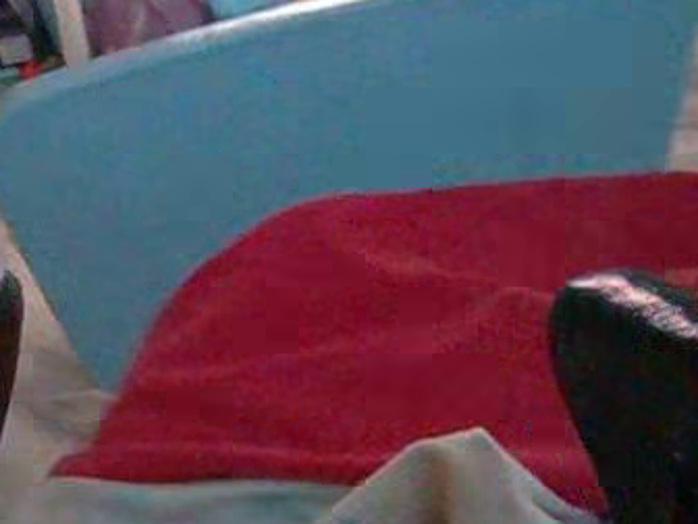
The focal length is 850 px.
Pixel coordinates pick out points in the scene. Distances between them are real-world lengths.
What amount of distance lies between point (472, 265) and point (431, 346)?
0.135 ft

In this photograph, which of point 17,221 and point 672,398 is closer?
point 672,398

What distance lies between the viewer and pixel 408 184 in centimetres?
46.1

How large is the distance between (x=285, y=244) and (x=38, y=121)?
6.87 inches

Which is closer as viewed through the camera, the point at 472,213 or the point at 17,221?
the point at 472,213

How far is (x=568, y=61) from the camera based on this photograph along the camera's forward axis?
1.513ft

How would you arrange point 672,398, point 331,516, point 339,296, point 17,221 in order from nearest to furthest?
point 672,398 → point 331,516 → point 339,296 → point 17,221

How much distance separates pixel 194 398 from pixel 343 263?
0.068 metres

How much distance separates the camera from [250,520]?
0.222 m

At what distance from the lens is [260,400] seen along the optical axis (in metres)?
0.253

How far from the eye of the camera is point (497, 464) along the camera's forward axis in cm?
19.4

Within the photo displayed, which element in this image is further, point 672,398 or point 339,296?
point 339,296

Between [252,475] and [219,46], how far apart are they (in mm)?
243

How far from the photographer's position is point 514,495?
0.192 m

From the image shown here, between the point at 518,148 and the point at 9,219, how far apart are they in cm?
27.6

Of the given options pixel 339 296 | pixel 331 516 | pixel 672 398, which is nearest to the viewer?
pixel 672 398

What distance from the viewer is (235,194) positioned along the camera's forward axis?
17.02 inches

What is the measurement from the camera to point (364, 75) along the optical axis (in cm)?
43.2

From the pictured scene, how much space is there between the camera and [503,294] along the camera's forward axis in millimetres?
277

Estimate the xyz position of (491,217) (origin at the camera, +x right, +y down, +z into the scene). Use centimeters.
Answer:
(5.0, -1.6, 31.0)

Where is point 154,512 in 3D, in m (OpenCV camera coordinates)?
(-0.055, 0.071, 0.230)

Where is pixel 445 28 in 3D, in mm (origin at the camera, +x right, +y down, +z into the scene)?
(48, -120, 436)

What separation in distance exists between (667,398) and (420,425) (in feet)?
0.556
